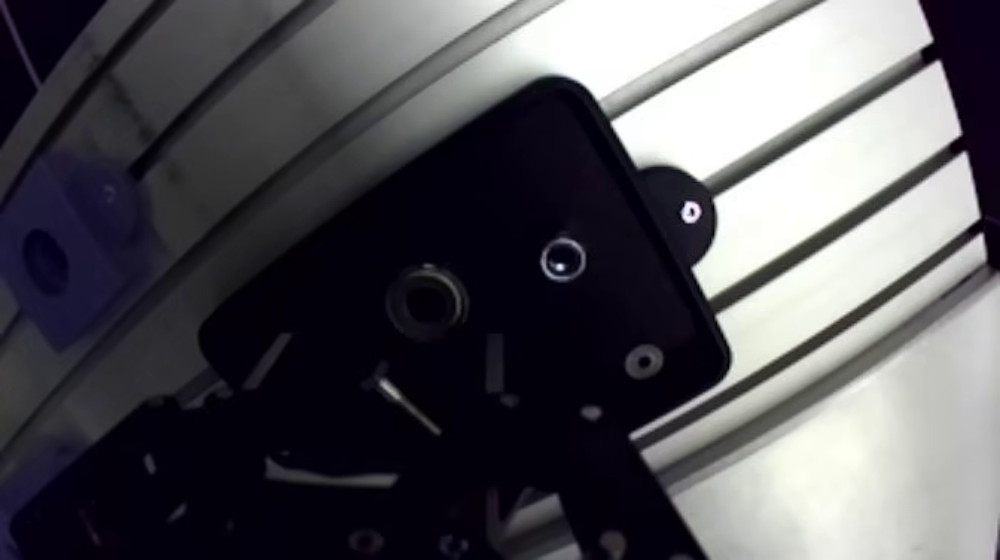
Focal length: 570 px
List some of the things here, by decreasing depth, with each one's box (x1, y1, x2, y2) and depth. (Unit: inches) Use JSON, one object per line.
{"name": "metal ring", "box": [625, 344, 664, 380], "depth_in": 9.8}
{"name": "silver metal bolt", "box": [375, 378, 442, 436], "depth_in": 9.6}
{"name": "metal ring", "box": [385, 265, 469, 343], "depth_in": 8.9}
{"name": "black plastic tray", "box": [199, 77, 729, 472], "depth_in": 8.7}
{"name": "metal ring", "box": [540, 237, 586, 283], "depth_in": 8.7}
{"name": "silver metal bolt", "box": [680, 201, 702, 225], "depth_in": 8.5}
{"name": "purple plastic block", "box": [0, 153, 146, 350], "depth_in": 8.1}

